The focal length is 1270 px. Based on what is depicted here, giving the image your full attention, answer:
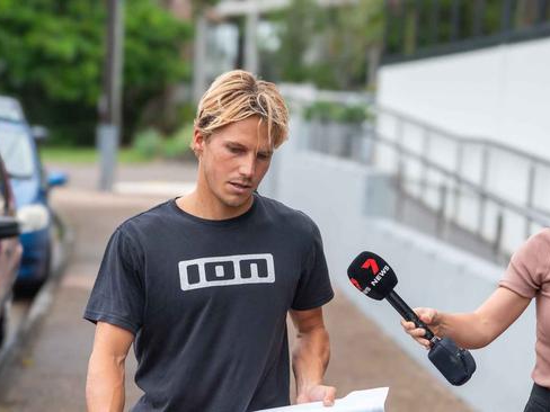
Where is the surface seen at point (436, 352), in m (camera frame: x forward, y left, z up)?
(3.26, -0.42, -0.38)

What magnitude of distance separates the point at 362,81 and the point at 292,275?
169ft

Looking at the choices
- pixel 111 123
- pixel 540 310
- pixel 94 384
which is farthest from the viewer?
pixel 111 123

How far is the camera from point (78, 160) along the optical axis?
37.8 meters

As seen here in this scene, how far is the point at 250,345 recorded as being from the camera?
3281 millimetres

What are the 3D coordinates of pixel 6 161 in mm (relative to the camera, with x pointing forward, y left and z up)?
(12646, 2675, 443)

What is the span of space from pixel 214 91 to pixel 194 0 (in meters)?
46.0

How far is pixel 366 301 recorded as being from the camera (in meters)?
11.9

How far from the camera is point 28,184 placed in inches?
487

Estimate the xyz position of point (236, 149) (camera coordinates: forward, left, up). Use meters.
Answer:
(3.21, 0.10, 0.14)

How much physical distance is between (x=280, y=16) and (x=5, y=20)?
13.5m

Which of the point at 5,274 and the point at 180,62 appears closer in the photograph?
the point at 5,274

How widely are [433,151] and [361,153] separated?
831 millimetres

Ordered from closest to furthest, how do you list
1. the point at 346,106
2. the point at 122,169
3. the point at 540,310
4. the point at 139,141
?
the point at 540,310, the point at 346,106, the point at 122,169, the point at 139,141

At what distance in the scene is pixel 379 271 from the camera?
322 cm

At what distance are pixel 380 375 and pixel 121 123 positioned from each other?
39.3 meters

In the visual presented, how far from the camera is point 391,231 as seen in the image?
37.0 feet

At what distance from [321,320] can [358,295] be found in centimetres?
884

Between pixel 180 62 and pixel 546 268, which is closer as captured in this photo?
pixel 546 268

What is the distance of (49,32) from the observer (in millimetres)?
44029

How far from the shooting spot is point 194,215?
3.29 m

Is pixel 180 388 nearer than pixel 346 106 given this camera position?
Yes

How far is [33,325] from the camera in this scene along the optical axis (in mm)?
10743
